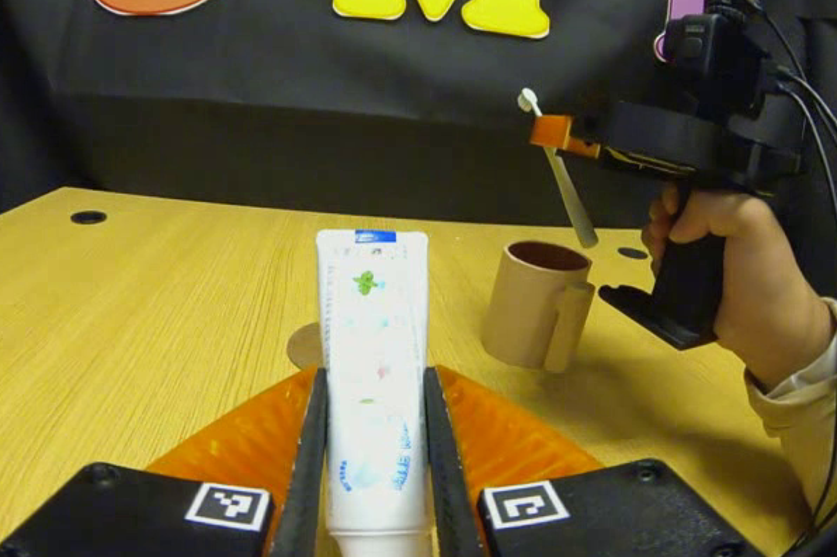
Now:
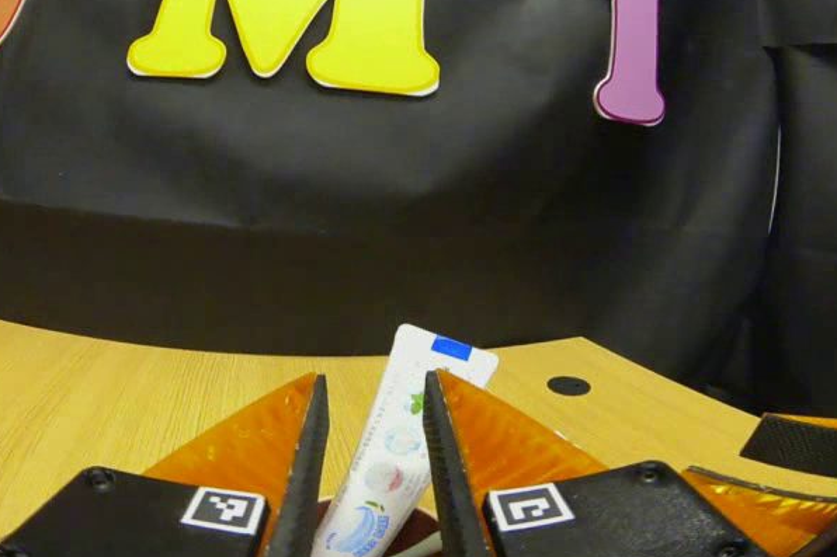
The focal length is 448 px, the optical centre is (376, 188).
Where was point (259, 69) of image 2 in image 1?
[429, 15]
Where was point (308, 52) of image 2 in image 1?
[463, 6]
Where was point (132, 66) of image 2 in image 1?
[337, 9]
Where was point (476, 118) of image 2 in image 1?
[574, 54]
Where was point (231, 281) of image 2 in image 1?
[408, 160]
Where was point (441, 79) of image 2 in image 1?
[551, 28]
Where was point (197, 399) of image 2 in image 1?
hidden
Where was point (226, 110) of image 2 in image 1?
[408, 41]
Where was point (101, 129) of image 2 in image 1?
[318, 54]
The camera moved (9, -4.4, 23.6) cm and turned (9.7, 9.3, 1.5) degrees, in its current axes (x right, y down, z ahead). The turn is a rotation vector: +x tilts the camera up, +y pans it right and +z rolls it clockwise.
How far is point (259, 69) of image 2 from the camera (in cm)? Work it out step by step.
Same point in image 1: (429, 15)
Lens distortion: too large to triangulate
Estimated depth ≈ 44.0 cm
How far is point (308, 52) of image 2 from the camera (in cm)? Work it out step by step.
Same point in image 1: (463, 6)
Lens distortion: too large to triangulate
Estimated depth ≈ 45.0 cm
